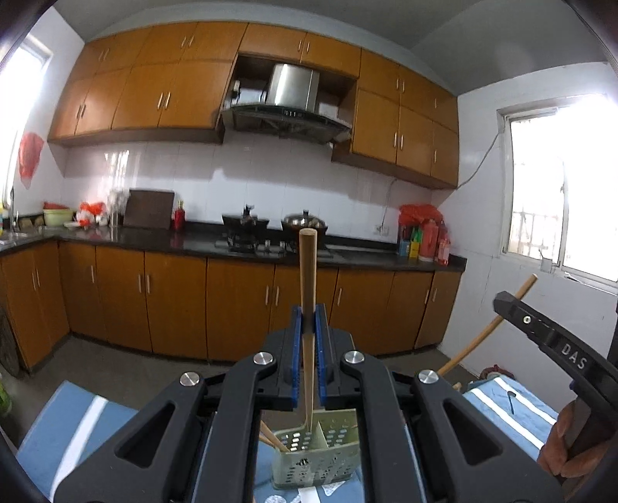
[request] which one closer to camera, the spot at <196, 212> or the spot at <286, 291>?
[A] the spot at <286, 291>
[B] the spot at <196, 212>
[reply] A
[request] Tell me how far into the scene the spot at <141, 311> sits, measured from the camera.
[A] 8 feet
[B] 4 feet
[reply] B
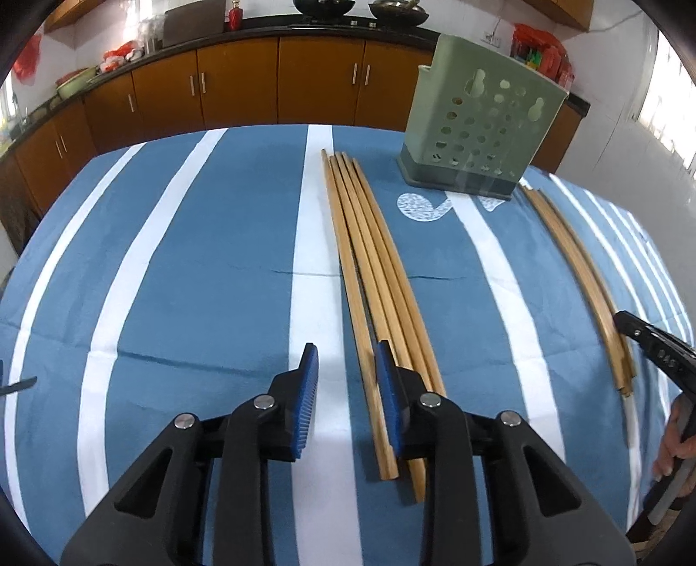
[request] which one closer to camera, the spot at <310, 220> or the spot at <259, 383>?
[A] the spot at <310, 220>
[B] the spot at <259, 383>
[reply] B
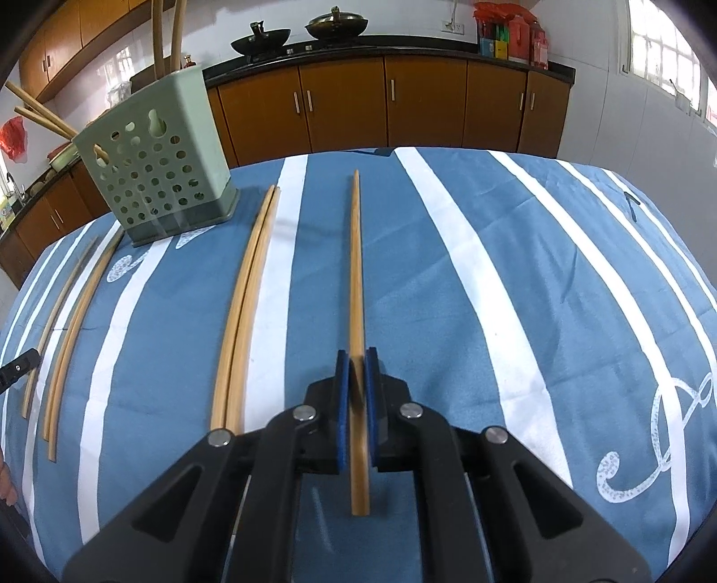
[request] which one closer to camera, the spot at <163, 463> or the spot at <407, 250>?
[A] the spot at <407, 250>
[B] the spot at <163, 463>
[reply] B
